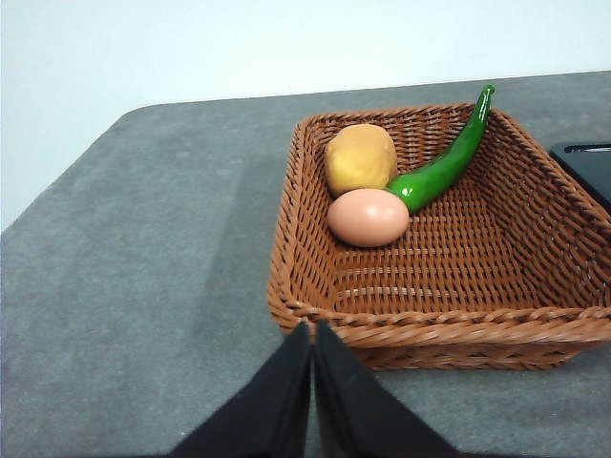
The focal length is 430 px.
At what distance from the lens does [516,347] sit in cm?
22.1

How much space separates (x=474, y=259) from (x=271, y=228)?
0.166m

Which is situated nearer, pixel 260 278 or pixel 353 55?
pixel 260 278

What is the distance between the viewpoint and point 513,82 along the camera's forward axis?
0.679m

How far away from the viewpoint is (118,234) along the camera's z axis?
0.384m

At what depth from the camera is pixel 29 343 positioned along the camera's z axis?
0.281m

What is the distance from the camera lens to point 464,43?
66.9 cm

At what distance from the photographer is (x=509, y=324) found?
7.59 inches

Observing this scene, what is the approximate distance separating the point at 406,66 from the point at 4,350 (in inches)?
24.74

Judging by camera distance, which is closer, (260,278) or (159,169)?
(260,278)

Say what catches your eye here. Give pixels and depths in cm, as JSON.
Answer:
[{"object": "wicker basket", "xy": [440, 329], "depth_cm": 19.3}, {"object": "egg", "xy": [368, 217], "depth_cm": 30.5}, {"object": "orange-yellow rounded fruit", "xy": [362, 157], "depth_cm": 34.5}, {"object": "green chili pepper", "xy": [444, 162], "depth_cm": 37.2}]

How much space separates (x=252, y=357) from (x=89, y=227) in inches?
9.04

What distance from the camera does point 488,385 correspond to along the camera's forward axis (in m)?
0.235

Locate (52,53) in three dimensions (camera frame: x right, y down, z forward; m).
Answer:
(-0.385, -0.261, 0.644)

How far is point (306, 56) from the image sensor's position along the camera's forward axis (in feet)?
2.187

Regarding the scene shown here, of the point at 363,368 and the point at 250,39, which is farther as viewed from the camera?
the point at 250,39

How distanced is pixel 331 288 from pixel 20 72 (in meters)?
0.645

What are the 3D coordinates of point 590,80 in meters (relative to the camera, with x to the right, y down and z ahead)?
(0.424, -0.228, 0.664)
